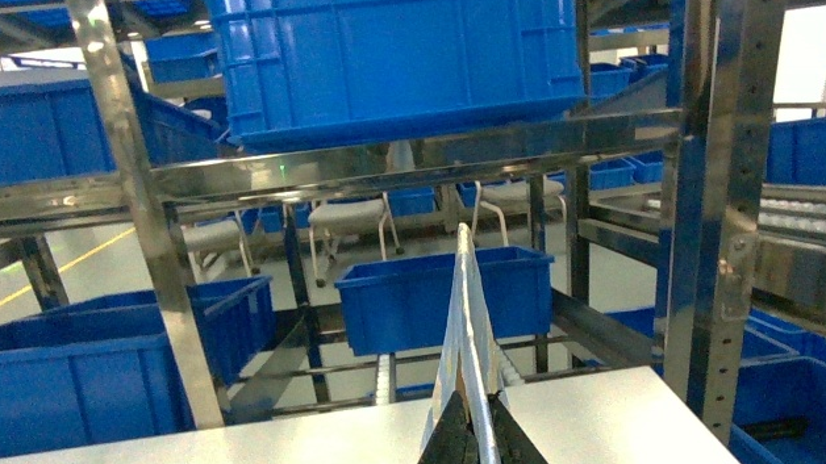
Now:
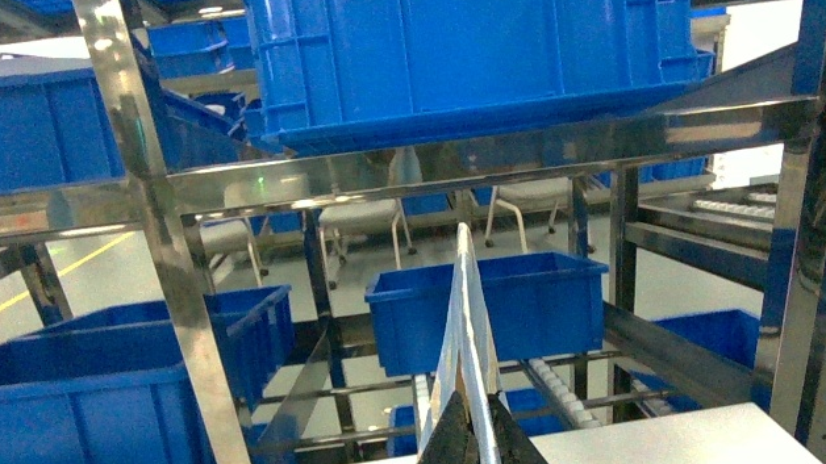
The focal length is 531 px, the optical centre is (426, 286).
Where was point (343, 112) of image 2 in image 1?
[293, 119]
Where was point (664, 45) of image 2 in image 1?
[553, 66]
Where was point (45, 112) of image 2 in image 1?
[48, 116]
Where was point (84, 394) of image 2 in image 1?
[79, 358]
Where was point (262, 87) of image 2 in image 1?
[228, 98]
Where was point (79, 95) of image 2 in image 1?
[78, 102]
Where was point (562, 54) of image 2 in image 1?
[471, 73]
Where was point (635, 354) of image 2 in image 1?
[581, 338]
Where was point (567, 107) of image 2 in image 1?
[477, 115]
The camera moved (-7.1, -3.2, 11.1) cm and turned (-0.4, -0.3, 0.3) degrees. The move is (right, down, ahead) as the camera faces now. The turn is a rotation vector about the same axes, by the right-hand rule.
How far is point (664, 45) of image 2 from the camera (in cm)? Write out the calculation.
In image 1: (553, 66)
Lens distortion: small
Without the rotation = (553, 66) rotated by (0.4, 0.3, -0.3) degrees = (555, 61)
Parallax in x = 555 − 664 = -109 px
Pixels from centre = 555 − 426 = 129 px
Depth = (focal length × move right − pixels from centre × move ahead) ÷ parallax = (531 × (-7.1) − 129 × 11.1) ÷ (-109) = (-3770.1 − 1431.9) ÷ (-109) = -5202 ÷ (-109) = 47.7 cm
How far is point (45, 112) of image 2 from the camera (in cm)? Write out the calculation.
In image 1: (48, 116)
Lens distortion: small
Without the rotation = (48, 116) rotated by (0.4, 0.3, -0.3) degrees = (50, 115)
Parallax in x = 50 − 45 = 5 px, too small to triangulate
Depth ≈ 73.3 cm
